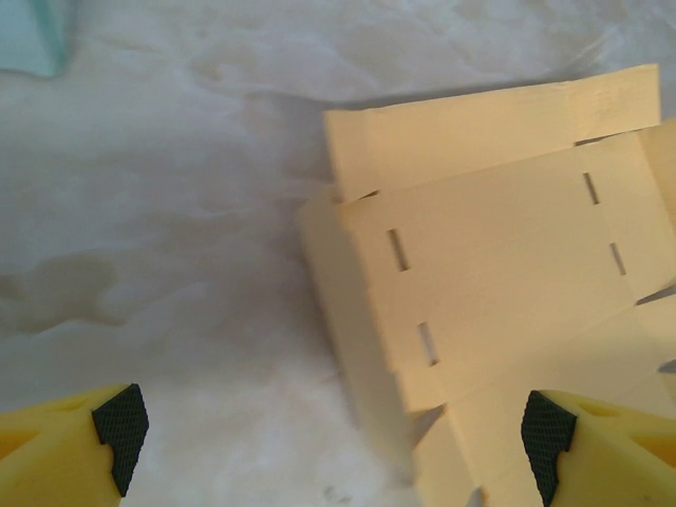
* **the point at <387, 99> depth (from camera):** 21.2 cm
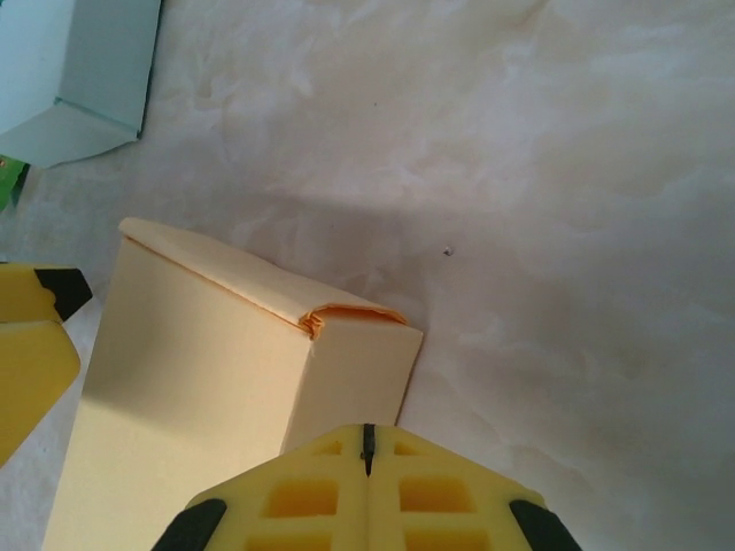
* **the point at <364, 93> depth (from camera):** 15.5 cm
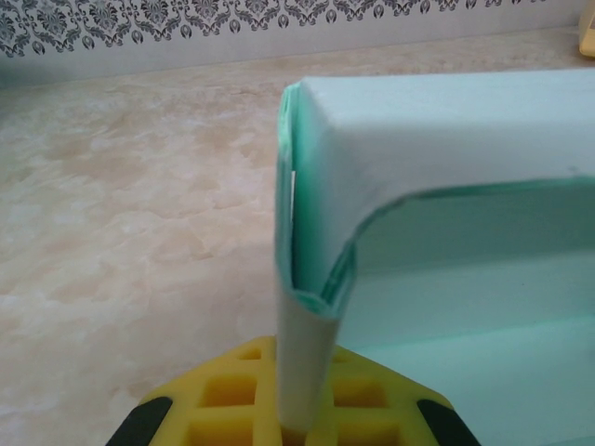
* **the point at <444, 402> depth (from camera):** 6.2 cm
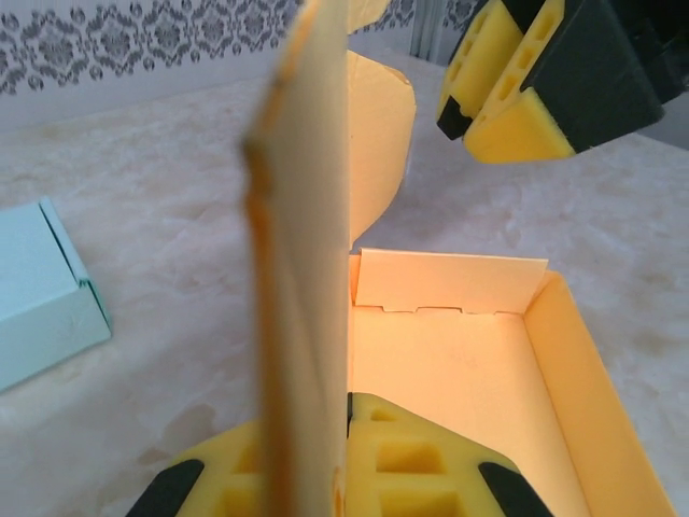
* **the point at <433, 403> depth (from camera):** 20.9 cm
